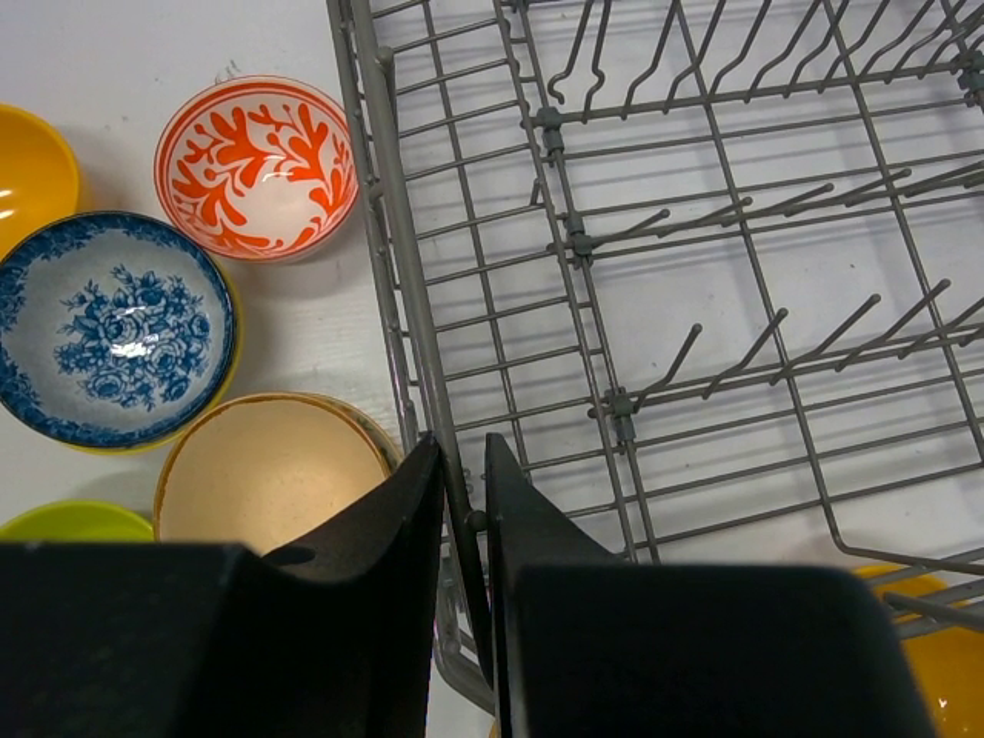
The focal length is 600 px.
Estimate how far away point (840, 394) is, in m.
0.389
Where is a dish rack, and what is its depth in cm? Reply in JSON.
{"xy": [577, 242], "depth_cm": 38.2}
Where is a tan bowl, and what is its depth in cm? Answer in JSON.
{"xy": [269, 468], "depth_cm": 31.8}
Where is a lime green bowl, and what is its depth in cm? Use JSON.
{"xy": [62, 523], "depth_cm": 30.6}
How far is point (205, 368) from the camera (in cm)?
33.7
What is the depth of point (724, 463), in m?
0.376
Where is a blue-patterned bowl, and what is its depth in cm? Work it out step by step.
Pixel: (111, 328)
Edges: (119, 212), (119, 449)
Span in pixels = 449 - 212 = 237 px
Physical span: about 12.1 cm
Distance from the camera = focal length * physical span / span in pixels = 600 * 12.1 / 237 = 30.6 cm
